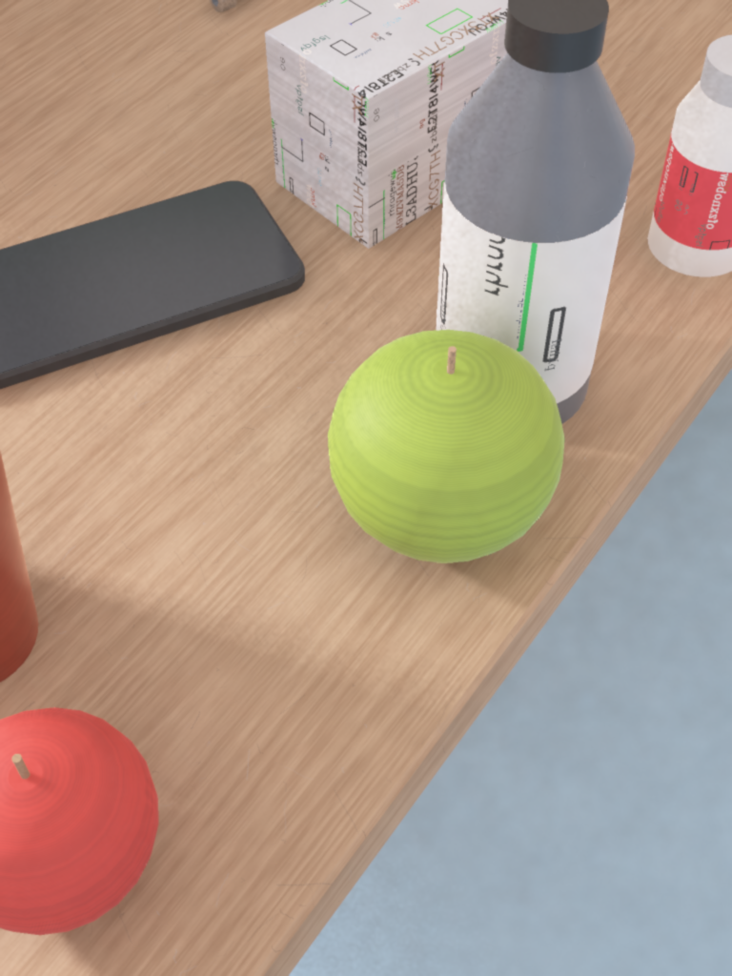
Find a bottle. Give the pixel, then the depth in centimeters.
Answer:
(538,196), 38.8 centimeters

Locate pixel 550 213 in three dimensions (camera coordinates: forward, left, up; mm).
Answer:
(392, -58, 87)

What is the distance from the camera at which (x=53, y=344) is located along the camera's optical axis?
0.497 metres

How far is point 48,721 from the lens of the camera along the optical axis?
345 millimetres

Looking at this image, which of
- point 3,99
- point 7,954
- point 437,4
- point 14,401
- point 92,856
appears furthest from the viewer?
point 3,99

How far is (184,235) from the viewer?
1.762ft

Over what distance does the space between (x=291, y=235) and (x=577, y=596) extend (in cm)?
81.7

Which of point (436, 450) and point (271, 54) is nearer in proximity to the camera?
point (436, 450)

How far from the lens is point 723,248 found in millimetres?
520

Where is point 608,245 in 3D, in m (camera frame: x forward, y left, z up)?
(0.417, -0.082, 0.082)

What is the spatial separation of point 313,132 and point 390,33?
51 mm

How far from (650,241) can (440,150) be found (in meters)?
0.100

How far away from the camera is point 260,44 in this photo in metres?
0.641

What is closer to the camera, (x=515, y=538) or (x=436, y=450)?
(x=436, y=450)

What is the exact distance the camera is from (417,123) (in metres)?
0.514

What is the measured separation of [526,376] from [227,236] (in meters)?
0.188

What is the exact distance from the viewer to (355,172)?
20.39 inches

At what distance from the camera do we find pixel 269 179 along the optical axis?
0.573 m
